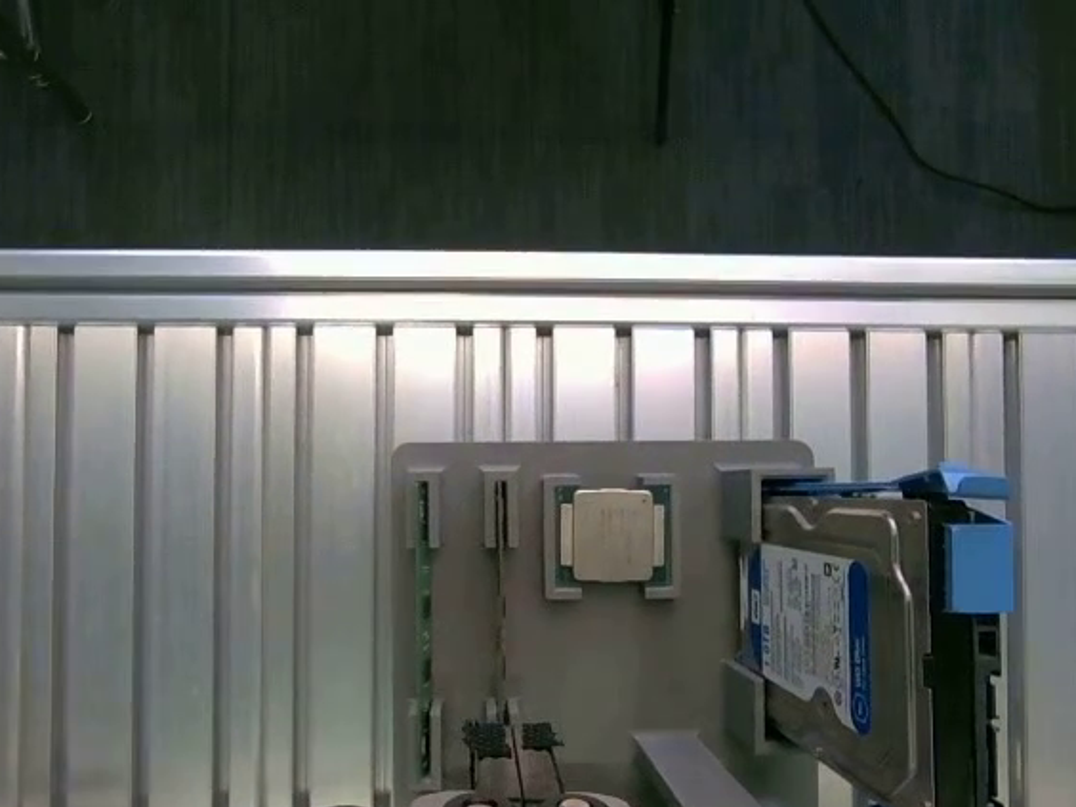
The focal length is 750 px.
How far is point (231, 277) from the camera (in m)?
0.374
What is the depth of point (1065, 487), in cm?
38.1
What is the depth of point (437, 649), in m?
0.362
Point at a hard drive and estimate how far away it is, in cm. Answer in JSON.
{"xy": [880, 678], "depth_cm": 24.2}
